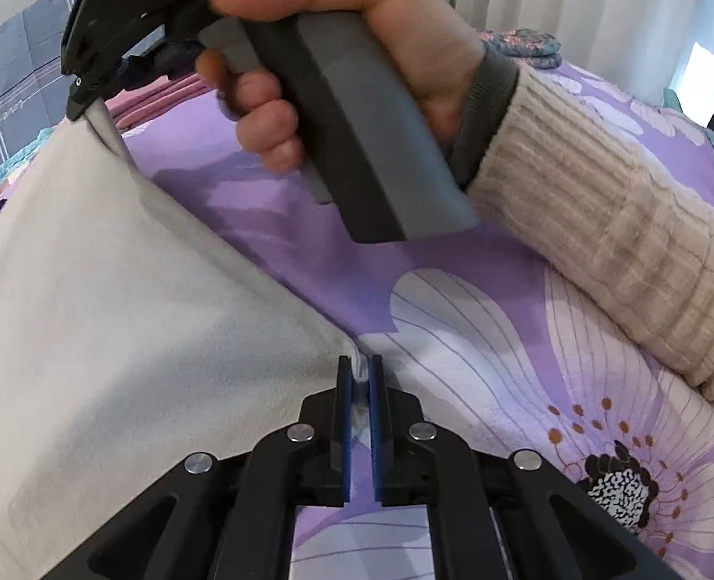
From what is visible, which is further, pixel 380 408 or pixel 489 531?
pixel 380 408

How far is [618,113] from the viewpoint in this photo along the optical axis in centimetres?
25.3

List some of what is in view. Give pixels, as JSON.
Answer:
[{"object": "pale grey cloth", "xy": [92, 336]}]

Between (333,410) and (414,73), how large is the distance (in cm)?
10.6

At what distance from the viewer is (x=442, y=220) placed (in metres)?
0.09

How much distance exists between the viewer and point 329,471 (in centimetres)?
7.1

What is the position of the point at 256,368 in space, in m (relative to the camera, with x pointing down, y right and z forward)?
(0.028, -0.035, 0.113)

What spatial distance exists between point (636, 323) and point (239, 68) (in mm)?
190

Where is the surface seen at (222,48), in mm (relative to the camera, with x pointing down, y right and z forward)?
(-87, -49, 92)

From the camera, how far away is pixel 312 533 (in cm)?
9.0

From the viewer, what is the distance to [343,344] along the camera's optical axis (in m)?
0.12

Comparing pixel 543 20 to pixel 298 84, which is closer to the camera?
pixel 298 84

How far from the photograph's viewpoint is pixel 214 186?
16.7 cm

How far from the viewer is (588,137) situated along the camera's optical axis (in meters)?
0.09

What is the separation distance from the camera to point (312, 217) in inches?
6.03

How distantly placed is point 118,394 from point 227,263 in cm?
7.1

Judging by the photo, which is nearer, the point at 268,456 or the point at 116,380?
the point at 268,456

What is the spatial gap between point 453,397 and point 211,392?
8.5 cm
